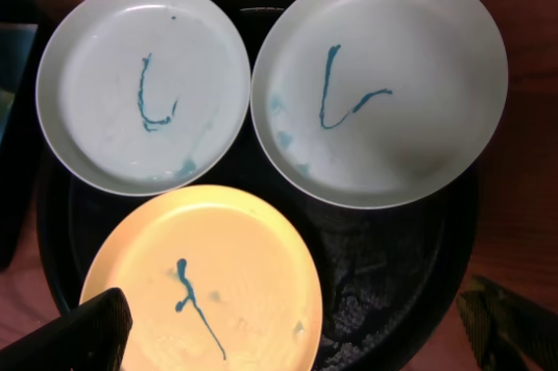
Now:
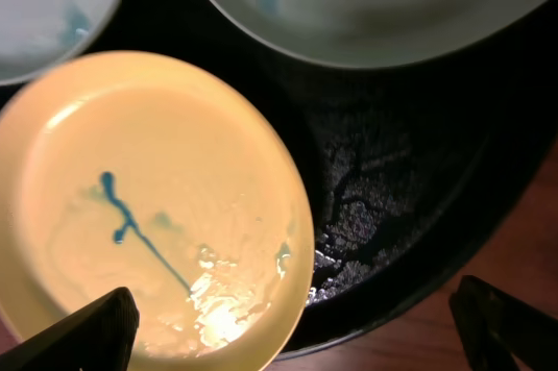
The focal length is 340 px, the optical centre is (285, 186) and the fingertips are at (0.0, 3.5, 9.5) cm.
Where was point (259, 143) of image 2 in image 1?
[291, 248]
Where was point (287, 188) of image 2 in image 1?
[306, 280]
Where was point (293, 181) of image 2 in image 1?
[311, 274]
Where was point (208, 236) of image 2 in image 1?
[246, 312]
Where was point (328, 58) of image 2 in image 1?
[336, 201]
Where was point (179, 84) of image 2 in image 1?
[245, 208]
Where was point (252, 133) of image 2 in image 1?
[286, 242]
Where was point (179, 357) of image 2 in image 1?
out of view
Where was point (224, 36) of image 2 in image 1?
[276, 183]
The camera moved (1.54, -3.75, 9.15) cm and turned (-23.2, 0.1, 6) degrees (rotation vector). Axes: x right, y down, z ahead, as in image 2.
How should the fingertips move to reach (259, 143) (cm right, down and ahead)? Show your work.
In image 1: (291, 248)
Lens distortion: small
Without the rotation = (291, 248) rotated by (23.2, -0.1, -6) degrees = (290, 108)
Parallax in y = 108 - 143 = -35 px
Pixels from centre = 108 - 186 = -78 px
Depth = (focal length * move down - pixels from centre * move ahead) / parallax = (340 * (-3.75) - (-78) * 9.15) / (-35) = (-1275 - (-713.7)) / (-35) = -561.3 / (-35) = 16.0 cm
Right of the camera = (x - centre x) * depth / focal length = (259 - 285) * 16.0 / 340 = -1.2 cm
Down from the camera = (y - centre y) * depth / focal length = (143 - 186) * 16.0 / 340 = -2.0 cm
Offset = (right, down, depth) - fingertips = (-1.2, -2.0, 16.0) - (0.0, 3.5, 9.5) = (-1.2, -5.5, 6.5) cm
Is that point where the fingertips would close? no
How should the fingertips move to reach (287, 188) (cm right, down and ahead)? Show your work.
In image 1: (306, 280)
Lens distortion: small
Without the rotation = (306, 280) rotated by (23.2, -0.1, -6) degrees = (307, 137)
Parallax in y = 137 - 188 = -51 px
Pixels from centre = 137 - 186 = -49 px
Depth = (focal length * move down - pixels from centre * move ahead) / parallax = (340 * (-3.75) - (-49) * 9.15) / (-51) = (-1275 - (-448.35)) / (-51) = -826.65 / (-51) = 16.2 cm
Right of the camera = (x - centre x) * depth / focal length = (287 - 285) * 16.2 / 340 = 0.1 cm
Down from the camera = (y - centre y) * depth / focal length = (188 - 186) * 16.2 / 340 = 0.1 cm
Offset = (right, down, depth) - fingertips = (0.1, 0.1, 16.2) - (0.0, 3.5, 9.5) = (0.1, -3.4, 6.7) cm
Is that point where the fingertips would close? no
